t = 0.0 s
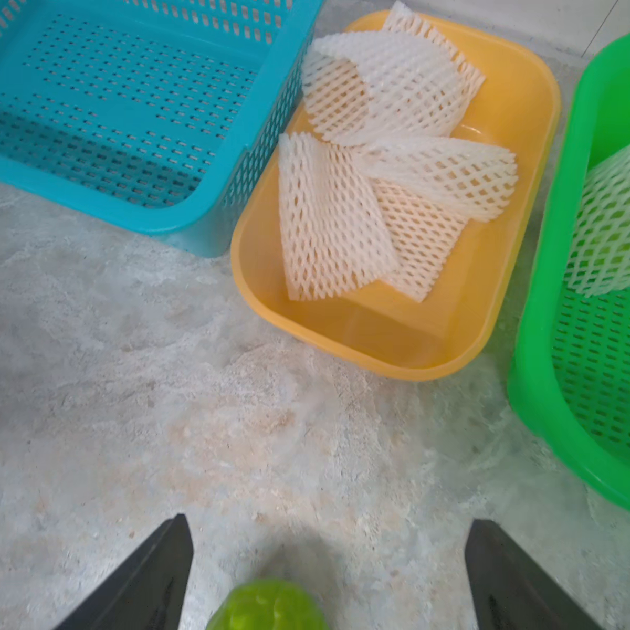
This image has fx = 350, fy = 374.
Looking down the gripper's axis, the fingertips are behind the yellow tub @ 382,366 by 10.7 cm.
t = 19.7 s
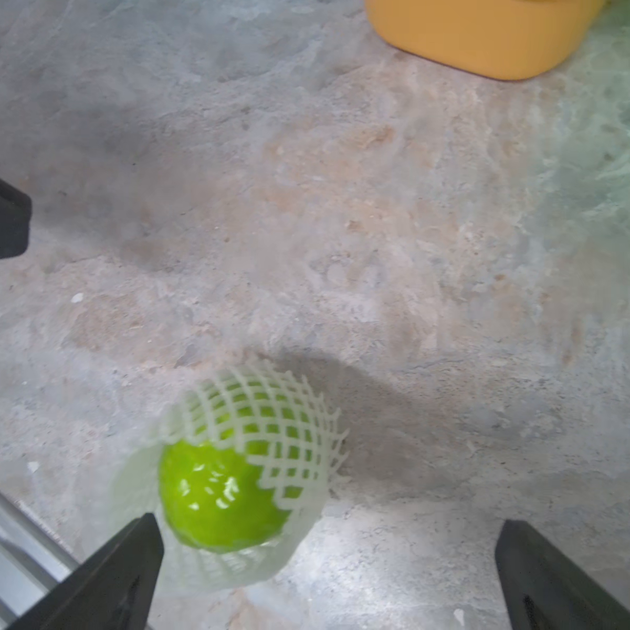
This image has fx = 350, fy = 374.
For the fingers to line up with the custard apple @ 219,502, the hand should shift 4.3 cm to the left.
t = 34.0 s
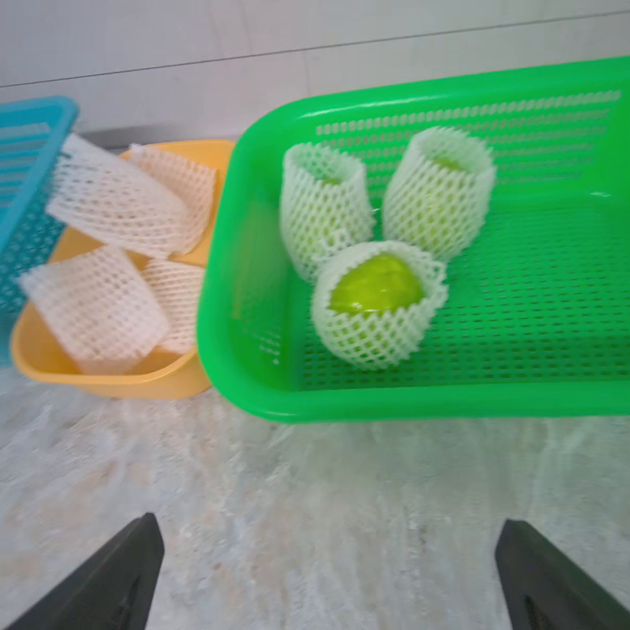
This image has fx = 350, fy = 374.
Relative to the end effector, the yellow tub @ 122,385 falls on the left.
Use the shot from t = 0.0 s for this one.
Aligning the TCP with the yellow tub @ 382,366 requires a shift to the right.
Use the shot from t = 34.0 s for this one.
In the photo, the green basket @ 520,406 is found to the right of the gripper.
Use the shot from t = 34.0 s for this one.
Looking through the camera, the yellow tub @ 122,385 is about 23.8 cm away.
